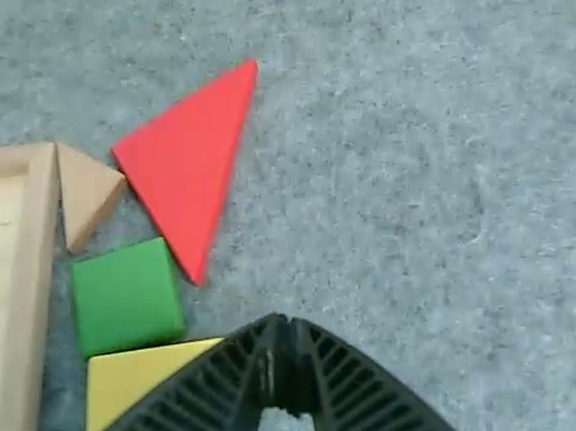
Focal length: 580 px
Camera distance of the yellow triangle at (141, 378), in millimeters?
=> 186 millimeters
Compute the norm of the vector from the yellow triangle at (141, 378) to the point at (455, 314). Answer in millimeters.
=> 105 millimeters
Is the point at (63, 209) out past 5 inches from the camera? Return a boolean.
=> true
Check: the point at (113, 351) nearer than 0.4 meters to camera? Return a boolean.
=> true
